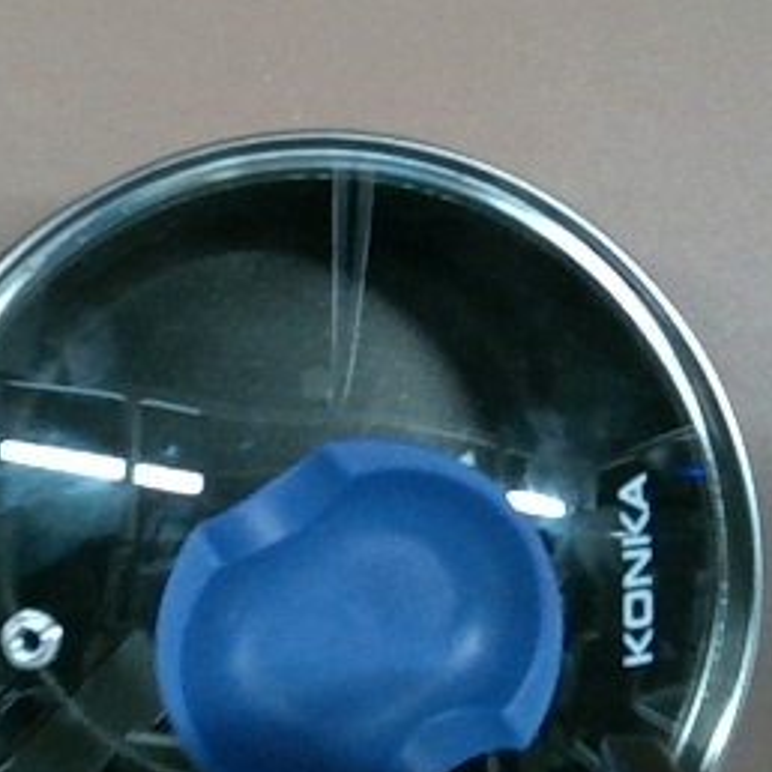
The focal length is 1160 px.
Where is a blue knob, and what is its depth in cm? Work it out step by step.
Location: (360, 620)
Endpoints: (191, 758), (522, 521)
Size in pixels = √((522 - 191)² + (758 - 521)²) = 407 px
Real size ≈ 5.9 cm
Depth = focal length × real size / size in pixels = 1160 × 5.9 / 407 = 16.8 cm
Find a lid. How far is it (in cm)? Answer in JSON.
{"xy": [267, 306], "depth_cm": 27.5}
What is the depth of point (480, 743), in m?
0.17
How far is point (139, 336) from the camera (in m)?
0.26
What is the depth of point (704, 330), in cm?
31.6
